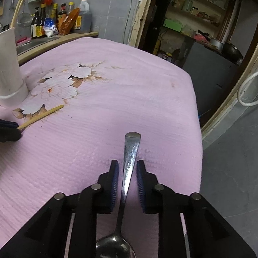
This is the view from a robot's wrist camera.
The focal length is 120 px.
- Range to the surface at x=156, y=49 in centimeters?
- 134.6cm
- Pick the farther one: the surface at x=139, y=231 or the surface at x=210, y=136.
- the surface at x=210, y=136
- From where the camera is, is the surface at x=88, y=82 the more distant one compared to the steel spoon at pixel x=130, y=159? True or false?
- true
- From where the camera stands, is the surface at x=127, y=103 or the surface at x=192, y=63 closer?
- the surface at x=127, y=103
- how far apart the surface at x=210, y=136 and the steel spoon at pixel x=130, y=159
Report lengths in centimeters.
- 93.4cm
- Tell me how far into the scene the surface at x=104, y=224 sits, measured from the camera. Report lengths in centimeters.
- 8.2cm
